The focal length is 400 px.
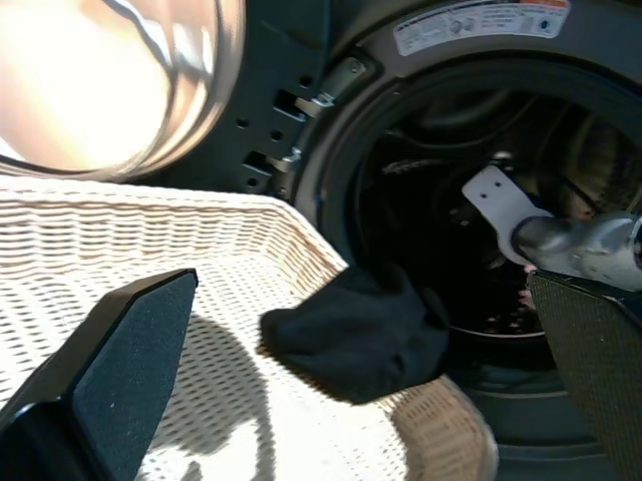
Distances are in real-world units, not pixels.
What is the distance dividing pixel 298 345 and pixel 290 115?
7.94 inches

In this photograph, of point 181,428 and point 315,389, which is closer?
point 181,428

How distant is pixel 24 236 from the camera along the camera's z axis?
0.787ft

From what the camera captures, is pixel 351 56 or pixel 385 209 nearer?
pixel 351 56

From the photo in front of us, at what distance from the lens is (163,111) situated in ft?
0.977

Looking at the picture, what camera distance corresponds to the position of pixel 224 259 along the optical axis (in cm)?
39.9

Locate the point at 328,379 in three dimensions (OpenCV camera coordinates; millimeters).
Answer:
(9, 117, 340)

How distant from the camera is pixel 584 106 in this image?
298 mm

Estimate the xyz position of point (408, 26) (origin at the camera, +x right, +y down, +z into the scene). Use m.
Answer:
(0.075, -0.181, 0.325)

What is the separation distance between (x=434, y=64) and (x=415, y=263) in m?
0.263

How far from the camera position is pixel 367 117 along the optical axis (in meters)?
0.372

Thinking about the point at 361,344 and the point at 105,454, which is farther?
the point at 361,344

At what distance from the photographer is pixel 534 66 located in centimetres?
29.9

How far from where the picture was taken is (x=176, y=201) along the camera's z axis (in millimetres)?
317

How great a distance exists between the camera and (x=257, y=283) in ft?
1.326

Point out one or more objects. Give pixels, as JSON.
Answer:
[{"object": "washing machine", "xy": [421, 120]}]

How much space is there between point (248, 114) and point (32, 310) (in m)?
0.218

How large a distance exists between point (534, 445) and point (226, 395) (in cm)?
34.2
